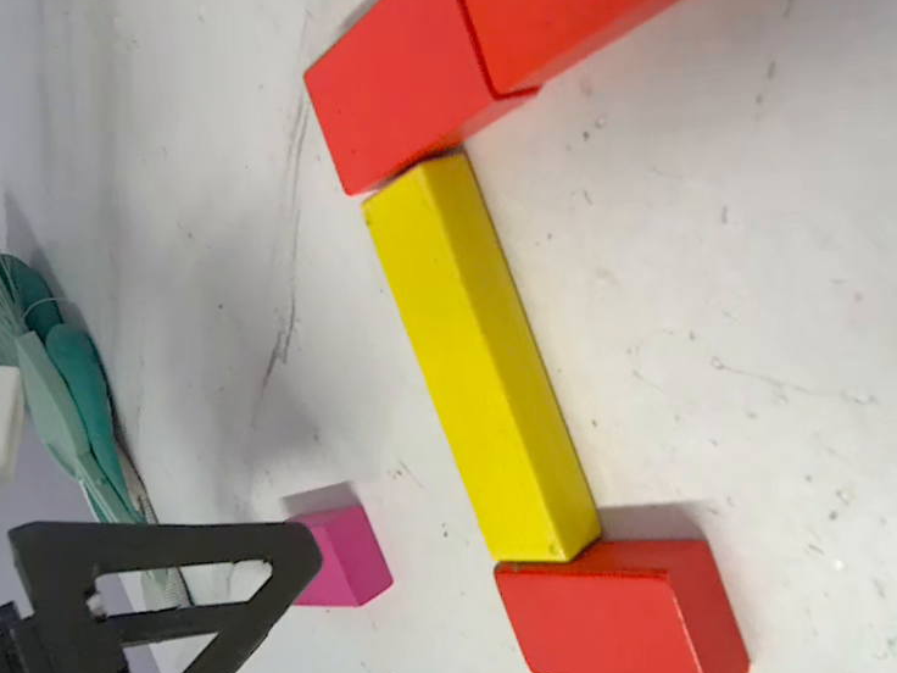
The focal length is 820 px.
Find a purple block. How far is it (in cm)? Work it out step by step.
Pixel: (350, 582)
Edge pixels: (342, 509), (345, 606)
Size in the image = √((345 - 342)² + (606 - 509)²) = 97 px
True size ≈ 3.1 cm
Depth = focal length · true size / size in the image = 820 · 3.1 / 97 = 26.2 cm
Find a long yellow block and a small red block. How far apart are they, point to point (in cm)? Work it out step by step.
Long yellow block: pixel (432, 226), depth ≈ 18.2 cm
Small red block: pixel (399, 89), depth ≈ 17.5 cm
Gap across the image ≈ 2.7 cm
Depth gap = 18.2 - 17.5 = 0.7 cm
Distance = √(gap across the image² + depth gap²) = √(2.7² + 0.7²) = 2.8 cm
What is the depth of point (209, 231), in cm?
29.7
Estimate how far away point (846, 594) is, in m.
0.154
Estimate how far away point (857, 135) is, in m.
0.127
